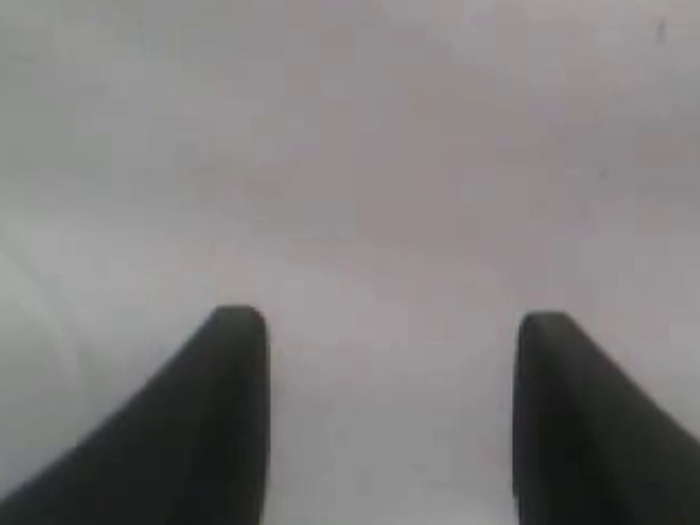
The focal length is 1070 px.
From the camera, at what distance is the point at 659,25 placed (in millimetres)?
223

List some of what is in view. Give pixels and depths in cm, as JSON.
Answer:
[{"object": "white short-sleeved cotton T-shirt", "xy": [448, 7], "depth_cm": 20.2}]

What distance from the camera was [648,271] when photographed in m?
0.216

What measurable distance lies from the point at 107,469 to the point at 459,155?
0.128 m

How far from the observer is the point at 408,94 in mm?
197

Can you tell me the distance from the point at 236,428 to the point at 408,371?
0.094 m

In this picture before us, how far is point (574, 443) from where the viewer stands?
3.71 inches

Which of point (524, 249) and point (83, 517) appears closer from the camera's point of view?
point (83, 517)

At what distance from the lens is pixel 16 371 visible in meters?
0.166

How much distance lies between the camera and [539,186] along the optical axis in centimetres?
20.7

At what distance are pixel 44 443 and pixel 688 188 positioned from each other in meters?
0.135

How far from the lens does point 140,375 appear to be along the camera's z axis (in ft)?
0.569

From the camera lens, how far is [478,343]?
19.8 centimetres

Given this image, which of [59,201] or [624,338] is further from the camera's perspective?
[624,338]

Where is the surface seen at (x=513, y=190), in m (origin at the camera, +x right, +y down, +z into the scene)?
(0.031, -0.014, 0.204)

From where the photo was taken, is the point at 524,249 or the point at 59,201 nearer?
the point at 59,201

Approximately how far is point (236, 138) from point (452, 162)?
4.2 centimetres

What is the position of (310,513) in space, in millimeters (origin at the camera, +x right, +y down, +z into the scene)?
(-6, 41, 183)
